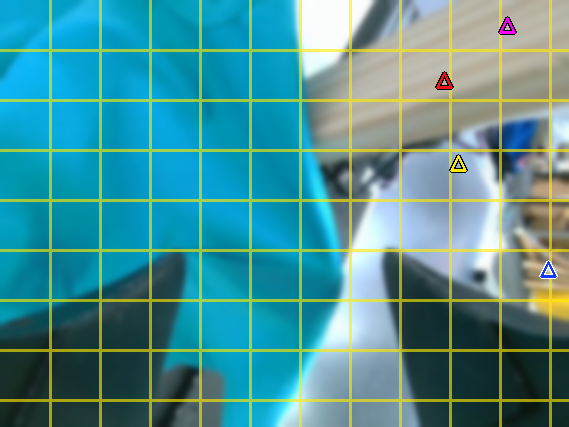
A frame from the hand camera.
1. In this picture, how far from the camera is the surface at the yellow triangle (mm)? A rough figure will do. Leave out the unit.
722
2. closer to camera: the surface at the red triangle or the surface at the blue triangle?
surface at the red triangle
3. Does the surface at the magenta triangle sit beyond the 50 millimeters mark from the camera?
yes
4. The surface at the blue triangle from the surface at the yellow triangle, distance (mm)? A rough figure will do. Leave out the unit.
3561
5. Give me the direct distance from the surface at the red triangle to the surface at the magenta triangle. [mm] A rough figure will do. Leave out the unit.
21
